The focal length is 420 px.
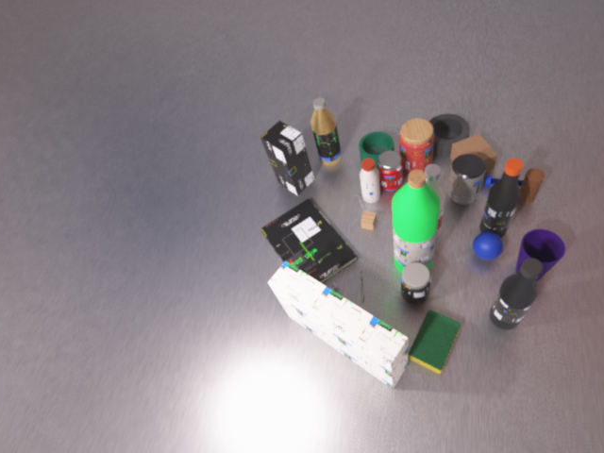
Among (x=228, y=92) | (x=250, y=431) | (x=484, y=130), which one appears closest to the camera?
(x=250, y=431)

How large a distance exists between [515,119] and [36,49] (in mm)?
1936

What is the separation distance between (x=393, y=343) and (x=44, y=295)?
0.942 meters

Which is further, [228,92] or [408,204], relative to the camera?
[228,92]

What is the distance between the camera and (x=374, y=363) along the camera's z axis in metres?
0.768

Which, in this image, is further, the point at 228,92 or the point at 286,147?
the point at 228,92

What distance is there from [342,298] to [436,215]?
0.765 ft

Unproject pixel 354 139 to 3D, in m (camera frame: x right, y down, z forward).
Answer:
(0.153, -0.253, 1.224)

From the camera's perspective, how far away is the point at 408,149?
1.043m

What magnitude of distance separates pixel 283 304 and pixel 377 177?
38.3 cm

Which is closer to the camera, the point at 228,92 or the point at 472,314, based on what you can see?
the point at 472,314

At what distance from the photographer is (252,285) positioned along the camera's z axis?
40.74 inches

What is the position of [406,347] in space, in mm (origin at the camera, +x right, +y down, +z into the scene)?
(184, 213, 741)

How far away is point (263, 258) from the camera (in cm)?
107.0

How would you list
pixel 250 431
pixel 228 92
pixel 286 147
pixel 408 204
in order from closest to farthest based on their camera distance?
1. pixel 408 204
2. pixel 250 431
3. pixel 286 147
4. pixel 228 92

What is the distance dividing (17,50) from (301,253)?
1729mm

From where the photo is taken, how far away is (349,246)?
1038 millimetres

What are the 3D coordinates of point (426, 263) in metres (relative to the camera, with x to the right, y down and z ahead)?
(0.272, 0.082, 0.920)

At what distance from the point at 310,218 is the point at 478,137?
476mm

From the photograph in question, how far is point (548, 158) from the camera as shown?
1059 millimetres

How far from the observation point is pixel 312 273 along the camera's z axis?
1.000m

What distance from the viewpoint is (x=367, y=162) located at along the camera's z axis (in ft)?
3.279

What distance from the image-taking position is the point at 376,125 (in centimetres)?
123.6
